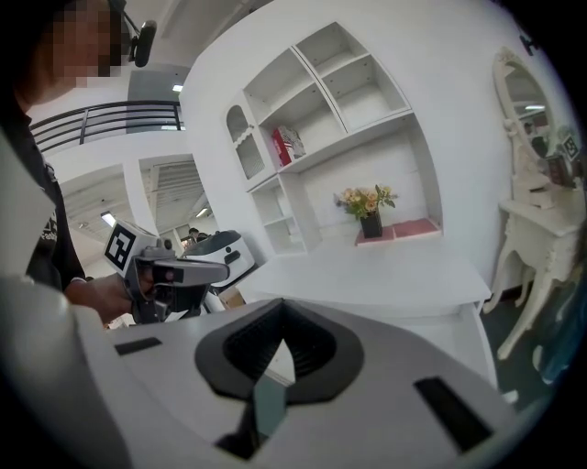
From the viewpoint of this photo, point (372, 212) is 59.7 centimetres away.
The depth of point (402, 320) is 31.6 centimetres.
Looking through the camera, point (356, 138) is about 53.6 centimetres away.
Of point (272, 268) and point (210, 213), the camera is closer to point (272, 268).
